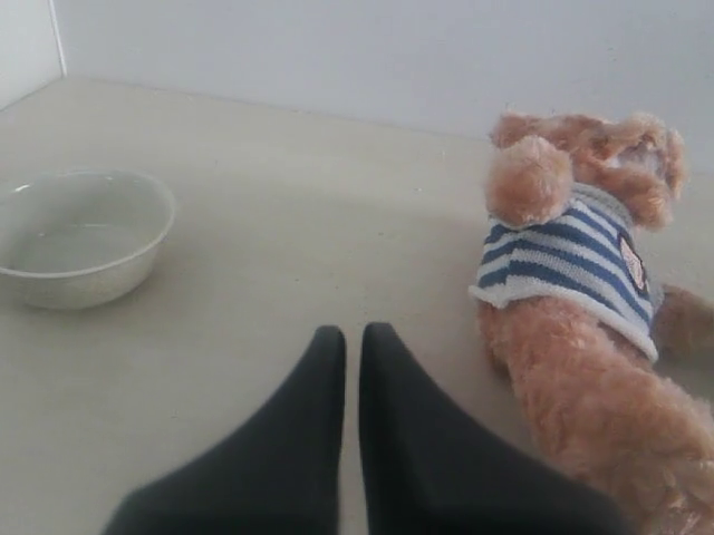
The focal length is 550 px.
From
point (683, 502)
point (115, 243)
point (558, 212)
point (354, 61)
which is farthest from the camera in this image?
point (354, 61)

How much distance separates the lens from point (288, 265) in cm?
43.3

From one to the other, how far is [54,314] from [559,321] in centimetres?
31.1

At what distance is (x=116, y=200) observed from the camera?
0.427 m

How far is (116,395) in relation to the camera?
31.5cm

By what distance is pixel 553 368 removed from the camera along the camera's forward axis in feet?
0.887

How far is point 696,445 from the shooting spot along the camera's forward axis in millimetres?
212

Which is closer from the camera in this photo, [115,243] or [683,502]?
[683,502]

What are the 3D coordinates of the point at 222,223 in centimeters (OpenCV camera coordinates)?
(-11.4, -1.6, 47.4)

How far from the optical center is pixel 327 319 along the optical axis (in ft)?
1.267

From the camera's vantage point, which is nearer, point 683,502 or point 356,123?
point 683,502

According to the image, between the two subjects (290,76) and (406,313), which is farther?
(290,76)

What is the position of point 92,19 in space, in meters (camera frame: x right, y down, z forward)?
(-0.313, -0.265, 0.660)

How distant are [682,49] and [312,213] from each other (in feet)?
1.453

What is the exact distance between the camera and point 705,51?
1.959 feet

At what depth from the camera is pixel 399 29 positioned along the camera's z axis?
0.630 meters

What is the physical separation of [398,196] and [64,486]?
1.223 ft

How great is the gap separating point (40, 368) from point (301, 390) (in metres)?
0.294

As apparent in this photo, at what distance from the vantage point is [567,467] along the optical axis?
0.245 m

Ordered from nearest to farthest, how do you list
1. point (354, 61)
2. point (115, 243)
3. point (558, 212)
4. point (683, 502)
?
point (683, 502) → point (558, 212) → point (115, 243) → point (354, 61)

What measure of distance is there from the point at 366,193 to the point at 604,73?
1.037ft

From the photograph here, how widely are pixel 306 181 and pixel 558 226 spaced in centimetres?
29.8

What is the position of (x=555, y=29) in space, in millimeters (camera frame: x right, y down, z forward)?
(218, -232, 604)
